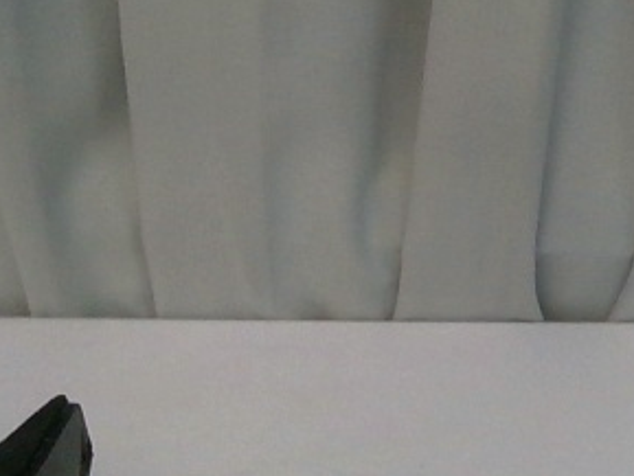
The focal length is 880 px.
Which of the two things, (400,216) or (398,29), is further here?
(400,216)

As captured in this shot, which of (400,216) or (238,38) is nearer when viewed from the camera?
(238,38)

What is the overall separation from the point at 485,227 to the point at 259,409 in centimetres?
15.5

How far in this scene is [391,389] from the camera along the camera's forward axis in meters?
0.483

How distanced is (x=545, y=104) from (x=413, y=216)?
96 mm

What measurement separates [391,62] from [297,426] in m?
0.194

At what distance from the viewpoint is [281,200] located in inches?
18.26

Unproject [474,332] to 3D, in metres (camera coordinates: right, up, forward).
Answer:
(0.094, -0.056, 0.521)

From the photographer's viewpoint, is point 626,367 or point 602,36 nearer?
point 602,36

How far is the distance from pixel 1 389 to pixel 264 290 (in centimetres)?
15.5

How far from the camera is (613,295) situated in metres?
0.515

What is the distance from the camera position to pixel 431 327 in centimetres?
52.5

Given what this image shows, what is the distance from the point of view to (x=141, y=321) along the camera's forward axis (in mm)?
534

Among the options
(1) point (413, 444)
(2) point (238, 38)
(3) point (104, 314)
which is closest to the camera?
(2) point (238, 38)

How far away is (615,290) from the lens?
20.16 inches

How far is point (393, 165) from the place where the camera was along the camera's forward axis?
0.457 meters

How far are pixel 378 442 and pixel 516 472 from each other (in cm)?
7.0

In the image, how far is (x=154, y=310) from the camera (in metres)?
0.531

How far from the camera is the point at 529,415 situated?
0.464 metres

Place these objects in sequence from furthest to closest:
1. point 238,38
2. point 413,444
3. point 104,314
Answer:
point 104,314 > point 413,444 > point 238,38

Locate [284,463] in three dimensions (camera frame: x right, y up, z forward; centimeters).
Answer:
(-1.6, -11.2, 44.0)

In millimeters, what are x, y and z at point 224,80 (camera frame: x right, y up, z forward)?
(-43, 74, 405)

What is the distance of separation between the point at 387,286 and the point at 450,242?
0.056m
